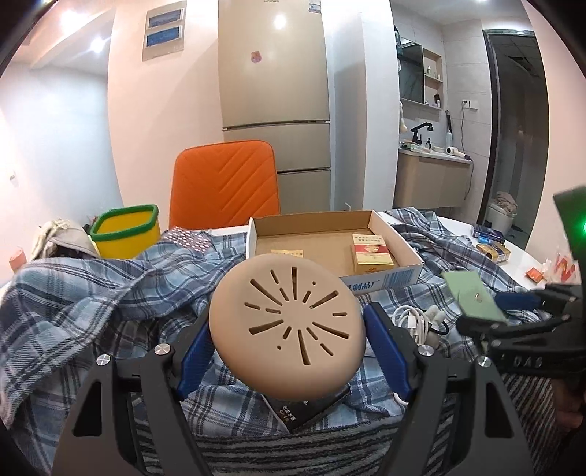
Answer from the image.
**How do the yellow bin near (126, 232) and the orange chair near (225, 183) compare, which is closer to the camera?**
yellow bin

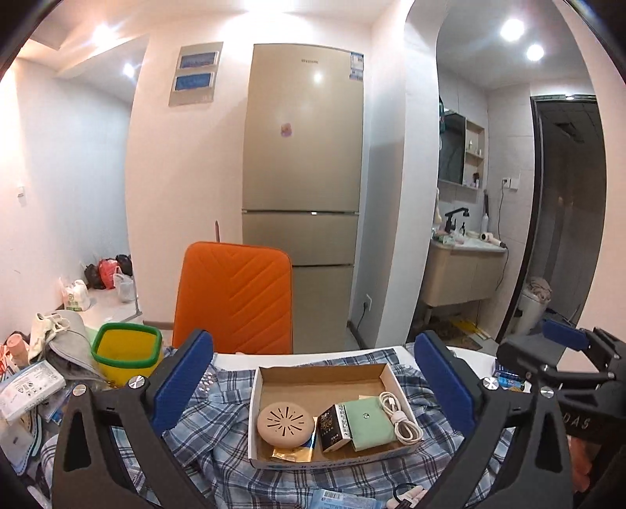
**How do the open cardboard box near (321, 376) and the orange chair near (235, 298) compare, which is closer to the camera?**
open cardboard box

